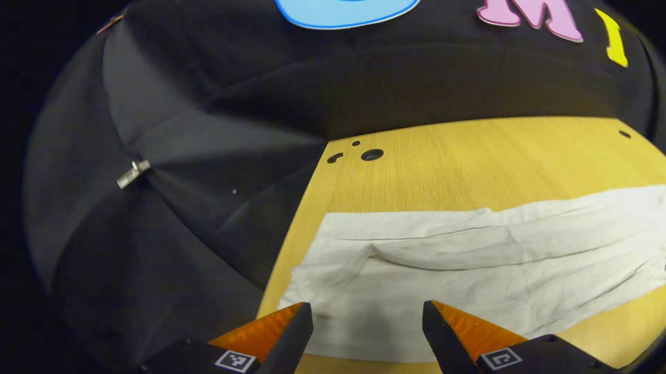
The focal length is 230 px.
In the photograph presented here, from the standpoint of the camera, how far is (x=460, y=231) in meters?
0.27

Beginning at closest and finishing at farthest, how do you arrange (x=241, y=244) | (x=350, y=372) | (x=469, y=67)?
(x=350, y=372) → (x=469, y=67) → (x=241, y=244)

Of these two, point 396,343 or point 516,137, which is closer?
point 396,343

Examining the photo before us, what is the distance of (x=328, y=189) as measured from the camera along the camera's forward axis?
0.47 metres

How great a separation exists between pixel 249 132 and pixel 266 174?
5.91 inches

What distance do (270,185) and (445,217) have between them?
0.52 metres

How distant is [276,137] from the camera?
0.65 meters

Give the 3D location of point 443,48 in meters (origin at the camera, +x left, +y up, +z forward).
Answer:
(-0.208, 0.332, 0.353)

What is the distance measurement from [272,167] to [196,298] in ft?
1.58

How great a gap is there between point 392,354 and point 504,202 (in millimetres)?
291

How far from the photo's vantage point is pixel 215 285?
1.706 ft

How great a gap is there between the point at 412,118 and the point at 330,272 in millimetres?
488

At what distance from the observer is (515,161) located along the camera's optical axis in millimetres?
354

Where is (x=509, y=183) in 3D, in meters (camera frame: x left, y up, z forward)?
(-0.298, 0.013, 0.310)

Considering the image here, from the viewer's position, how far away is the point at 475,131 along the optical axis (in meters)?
0.51

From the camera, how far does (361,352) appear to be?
172mm

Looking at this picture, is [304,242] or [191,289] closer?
[304,242]

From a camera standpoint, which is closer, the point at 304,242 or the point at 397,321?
the point at 397,321

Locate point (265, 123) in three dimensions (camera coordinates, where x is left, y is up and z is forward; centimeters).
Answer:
(19.5, 20.5, 61.4)

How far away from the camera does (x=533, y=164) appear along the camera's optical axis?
0.33 metres

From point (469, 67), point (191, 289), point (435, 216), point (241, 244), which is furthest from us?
point (241, 244)

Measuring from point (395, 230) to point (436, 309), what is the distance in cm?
20.2

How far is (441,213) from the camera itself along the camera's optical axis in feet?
1.00
